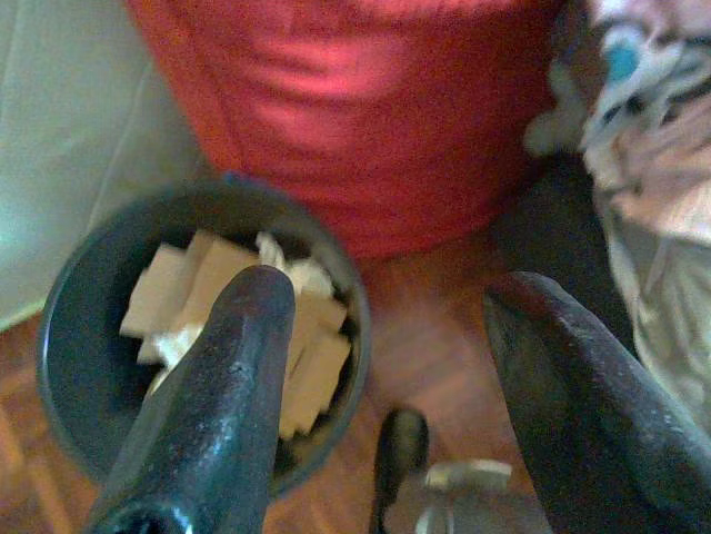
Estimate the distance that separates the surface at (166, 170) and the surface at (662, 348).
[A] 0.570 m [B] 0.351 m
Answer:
A
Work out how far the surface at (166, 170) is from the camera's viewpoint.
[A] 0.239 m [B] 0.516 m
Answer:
B
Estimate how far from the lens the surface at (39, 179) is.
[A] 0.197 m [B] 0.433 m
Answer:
B
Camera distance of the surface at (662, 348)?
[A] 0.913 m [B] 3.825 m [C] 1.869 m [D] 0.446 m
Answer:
D
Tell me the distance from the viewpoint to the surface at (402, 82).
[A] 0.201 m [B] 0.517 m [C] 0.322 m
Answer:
C
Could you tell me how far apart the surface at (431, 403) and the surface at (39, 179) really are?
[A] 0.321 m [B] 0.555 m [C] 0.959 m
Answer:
B
